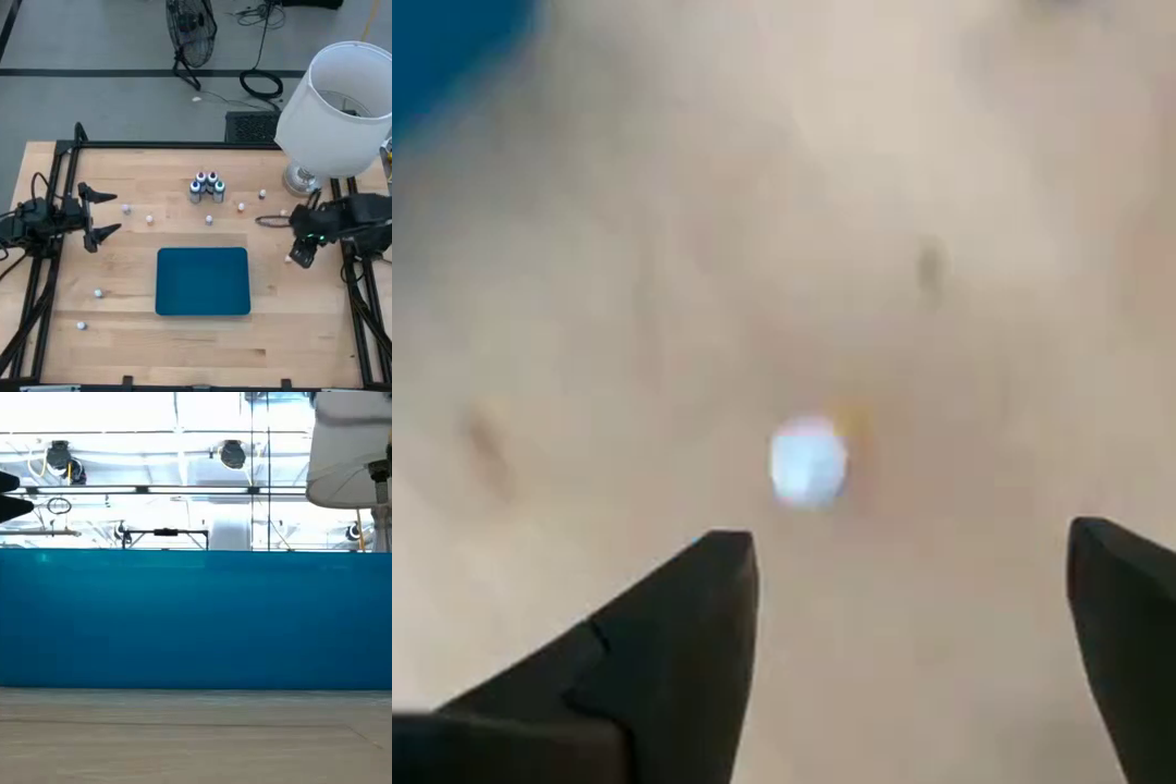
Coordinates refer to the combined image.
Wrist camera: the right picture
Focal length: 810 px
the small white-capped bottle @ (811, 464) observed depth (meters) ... 0.21
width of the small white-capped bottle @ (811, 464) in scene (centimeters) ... 2
